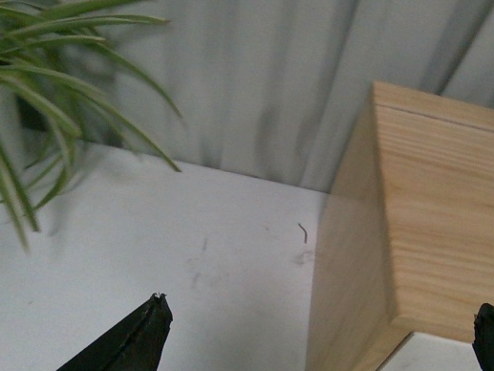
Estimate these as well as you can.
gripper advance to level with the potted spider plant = 356 mm
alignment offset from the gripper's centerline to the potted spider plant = Left by 268 mm; up by 41 mm
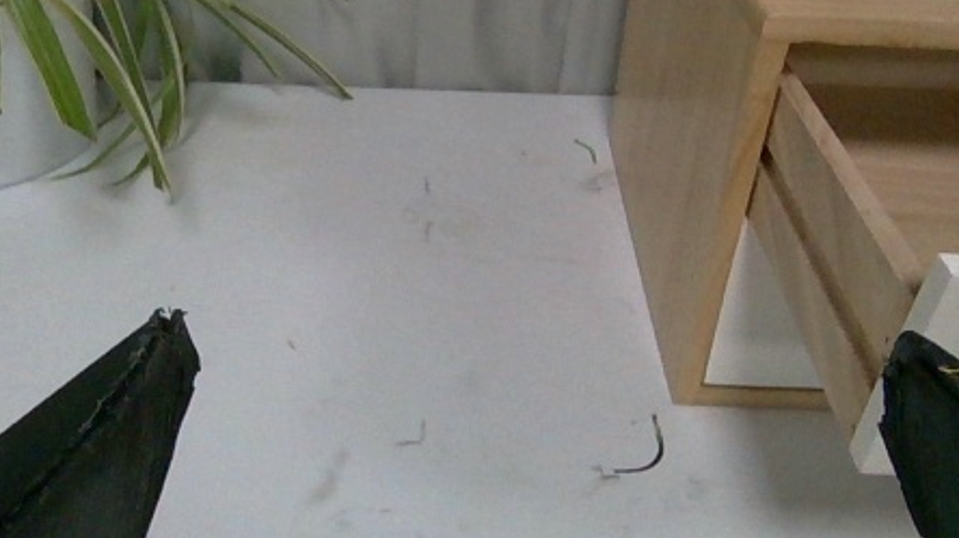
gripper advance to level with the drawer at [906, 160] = 257 mm
